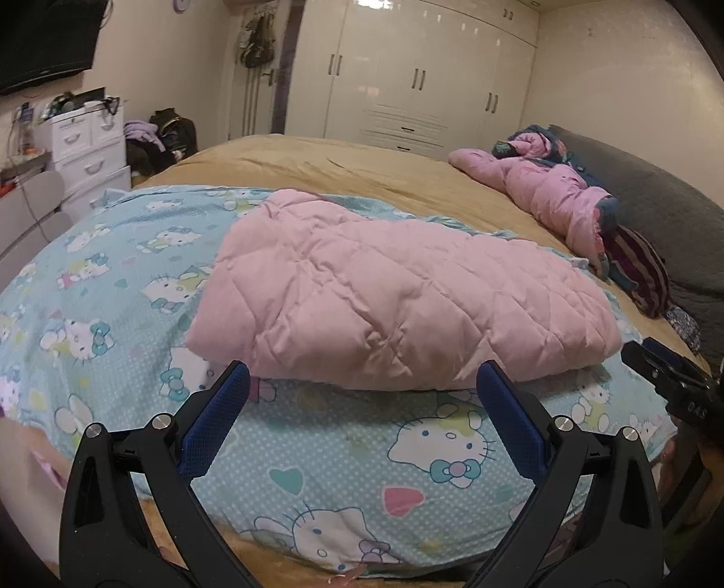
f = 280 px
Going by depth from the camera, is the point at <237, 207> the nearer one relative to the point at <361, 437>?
no
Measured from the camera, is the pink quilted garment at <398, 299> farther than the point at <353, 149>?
no
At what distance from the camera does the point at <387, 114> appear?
89.3 in
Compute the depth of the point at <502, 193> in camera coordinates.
52.1 in
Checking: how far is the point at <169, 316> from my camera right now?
10.8 in
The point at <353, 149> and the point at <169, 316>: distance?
54.4 in
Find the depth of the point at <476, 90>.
81.6 in
